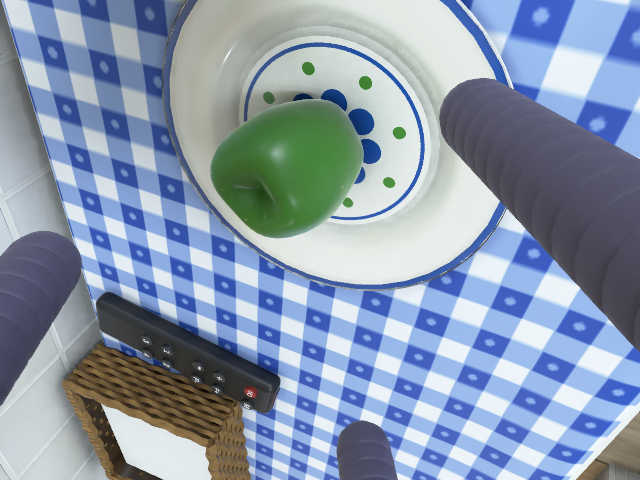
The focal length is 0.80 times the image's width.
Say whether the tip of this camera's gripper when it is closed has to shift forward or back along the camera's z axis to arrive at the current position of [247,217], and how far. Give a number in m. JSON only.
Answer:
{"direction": "forward", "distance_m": 0.121}

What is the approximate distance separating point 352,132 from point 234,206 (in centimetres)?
7.3

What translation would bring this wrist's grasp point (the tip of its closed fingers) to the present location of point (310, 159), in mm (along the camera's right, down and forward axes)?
(2, -49, 103)

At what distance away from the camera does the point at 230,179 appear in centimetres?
25.0

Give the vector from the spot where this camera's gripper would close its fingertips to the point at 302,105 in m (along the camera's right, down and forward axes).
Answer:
(-0.002, -0.079, 0.122)

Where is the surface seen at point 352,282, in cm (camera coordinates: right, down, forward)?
(2.2, 2.9, 35.7)

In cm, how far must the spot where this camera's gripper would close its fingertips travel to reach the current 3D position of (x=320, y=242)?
21.1

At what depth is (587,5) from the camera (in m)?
0.225

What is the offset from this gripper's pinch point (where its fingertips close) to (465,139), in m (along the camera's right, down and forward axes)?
(0.034, -0.030, -0.043)

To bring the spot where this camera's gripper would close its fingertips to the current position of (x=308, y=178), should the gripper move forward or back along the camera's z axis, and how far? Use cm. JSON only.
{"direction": "forward", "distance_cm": 10.2}

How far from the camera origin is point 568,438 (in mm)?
388

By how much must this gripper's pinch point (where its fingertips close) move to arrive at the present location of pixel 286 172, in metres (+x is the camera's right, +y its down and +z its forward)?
(-0.009, -0.042, 0.098)

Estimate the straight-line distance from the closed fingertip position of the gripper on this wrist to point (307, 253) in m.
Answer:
0.218

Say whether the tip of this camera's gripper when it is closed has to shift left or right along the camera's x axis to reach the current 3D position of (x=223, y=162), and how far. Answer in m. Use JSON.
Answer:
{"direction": "left", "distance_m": 0.040}

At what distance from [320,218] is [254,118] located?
0.196 feet

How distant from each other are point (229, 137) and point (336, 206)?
0.210 ft

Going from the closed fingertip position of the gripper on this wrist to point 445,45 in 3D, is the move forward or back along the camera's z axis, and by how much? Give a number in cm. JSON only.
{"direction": "forward", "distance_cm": 10.1}

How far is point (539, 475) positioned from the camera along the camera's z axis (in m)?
0.428

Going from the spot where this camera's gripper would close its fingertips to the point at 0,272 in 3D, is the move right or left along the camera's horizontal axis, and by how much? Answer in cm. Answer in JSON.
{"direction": "left", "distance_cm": 5.9}

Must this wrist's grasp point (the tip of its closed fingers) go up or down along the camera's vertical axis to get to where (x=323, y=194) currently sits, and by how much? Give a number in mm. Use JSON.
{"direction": "up", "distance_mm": 33}
